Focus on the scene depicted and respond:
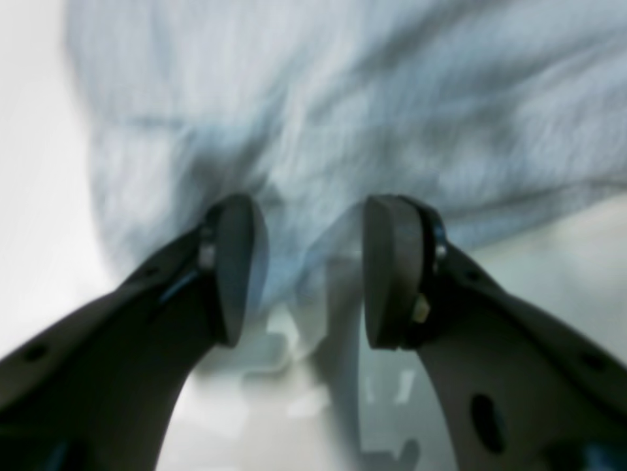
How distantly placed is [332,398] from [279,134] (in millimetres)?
101

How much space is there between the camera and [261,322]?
13.3 cm

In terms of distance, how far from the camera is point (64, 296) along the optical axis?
12.3cm

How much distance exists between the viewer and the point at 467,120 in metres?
0.130

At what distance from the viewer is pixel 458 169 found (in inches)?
5.16

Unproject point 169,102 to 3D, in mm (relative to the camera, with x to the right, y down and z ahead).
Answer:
(-48, -45, 121)

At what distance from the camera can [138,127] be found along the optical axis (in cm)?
12.1

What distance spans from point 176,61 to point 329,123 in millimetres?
55

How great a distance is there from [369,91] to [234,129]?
1.98 inches

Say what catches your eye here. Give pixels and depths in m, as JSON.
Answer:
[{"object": "blurred cloth", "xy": [418, 97], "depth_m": 0.129}]

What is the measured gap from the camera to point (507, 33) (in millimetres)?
125

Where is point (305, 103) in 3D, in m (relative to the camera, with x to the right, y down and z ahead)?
(-0.003, -0.046, 0.126)

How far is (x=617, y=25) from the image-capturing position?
12.3 centimetres

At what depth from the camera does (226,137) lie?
0.124m
